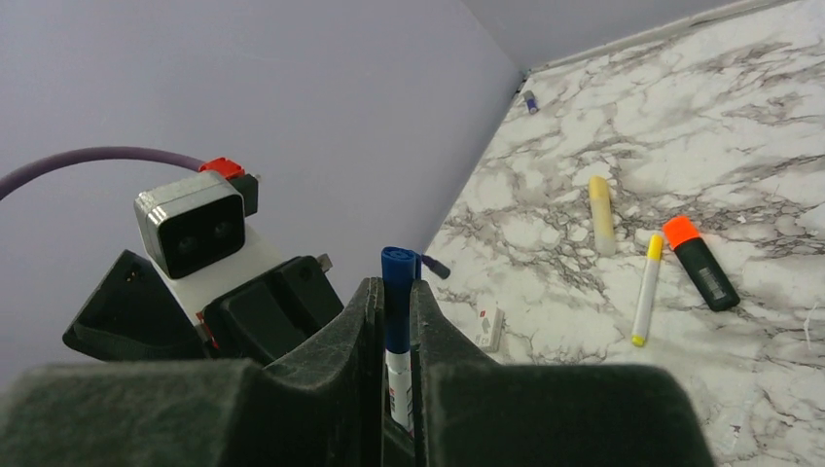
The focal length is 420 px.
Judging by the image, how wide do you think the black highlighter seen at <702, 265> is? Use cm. approximately 2.7cm
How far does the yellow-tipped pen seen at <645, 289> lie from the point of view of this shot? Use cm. approximately 42.7cm
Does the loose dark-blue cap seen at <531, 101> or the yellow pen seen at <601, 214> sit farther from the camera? the loose dark-blue cap
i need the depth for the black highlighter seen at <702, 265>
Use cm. approximately 39.2cm
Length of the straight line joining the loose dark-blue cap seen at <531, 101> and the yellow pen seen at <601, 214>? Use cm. approximately 34.6cm
